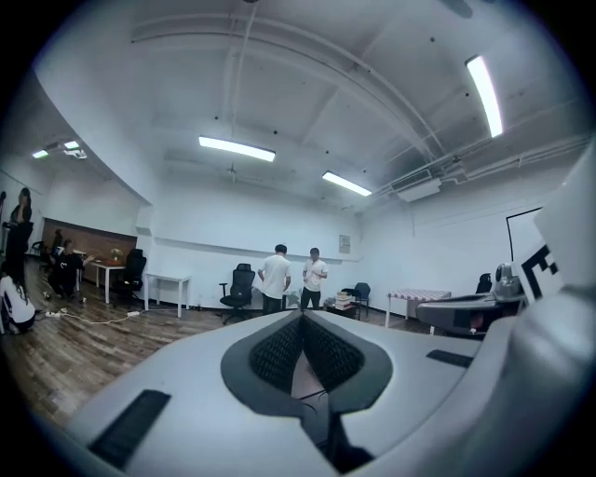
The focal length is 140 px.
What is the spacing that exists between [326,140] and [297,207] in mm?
2008

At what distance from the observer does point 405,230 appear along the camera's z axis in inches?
133.61

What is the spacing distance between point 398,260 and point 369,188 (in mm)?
2267

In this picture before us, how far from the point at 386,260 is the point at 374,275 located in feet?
2.014

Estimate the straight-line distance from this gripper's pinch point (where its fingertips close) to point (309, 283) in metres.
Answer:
2.939

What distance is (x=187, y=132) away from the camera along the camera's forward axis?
1992 mm

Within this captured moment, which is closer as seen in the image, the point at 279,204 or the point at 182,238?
the point at 182,238

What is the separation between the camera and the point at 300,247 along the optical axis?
394.5cm

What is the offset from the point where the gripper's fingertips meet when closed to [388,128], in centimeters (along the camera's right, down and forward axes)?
(162.4, -212.0, 183.9)

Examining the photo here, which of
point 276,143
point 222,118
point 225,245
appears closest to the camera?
point 222,118

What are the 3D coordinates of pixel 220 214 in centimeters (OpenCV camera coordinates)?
(-198.3, -61.2, 318.2)

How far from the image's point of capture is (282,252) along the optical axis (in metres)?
2.399

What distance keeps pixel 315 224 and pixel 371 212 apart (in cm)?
209.2

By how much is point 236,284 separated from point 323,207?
11.071 ft

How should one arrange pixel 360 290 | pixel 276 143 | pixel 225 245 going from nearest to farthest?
pixel 276 143
pixel 225 245
pixel 360 290

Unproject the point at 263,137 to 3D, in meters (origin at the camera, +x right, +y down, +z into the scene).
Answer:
(-0.757, -2.065, 2.434)

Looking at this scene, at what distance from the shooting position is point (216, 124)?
2011mm

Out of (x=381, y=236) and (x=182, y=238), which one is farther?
(x=381, y=236)

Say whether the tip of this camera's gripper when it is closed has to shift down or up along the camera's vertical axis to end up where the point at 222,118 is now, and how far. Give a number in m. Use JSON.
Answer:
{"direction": "up", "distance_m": 2.235}

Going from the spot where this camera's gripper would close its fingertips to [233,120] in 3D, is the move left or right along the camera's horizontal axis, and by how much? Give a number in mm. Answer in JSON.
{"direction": "left", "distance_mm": 991}

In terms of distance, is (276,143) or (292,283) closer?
(276,143)

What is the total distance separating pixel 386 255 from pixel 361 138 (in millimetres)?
3238

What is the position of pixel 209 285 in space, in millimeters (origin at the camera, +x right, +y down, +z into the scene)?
(-2123, 1083, 2890)

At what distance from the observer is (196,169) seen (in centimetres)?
287.9

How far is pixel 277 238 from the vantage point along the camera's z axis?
3.704 m

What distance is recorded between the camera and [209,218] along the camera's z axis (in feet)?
10.042

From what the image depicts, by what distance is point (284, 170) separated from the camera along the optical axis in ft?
11.078
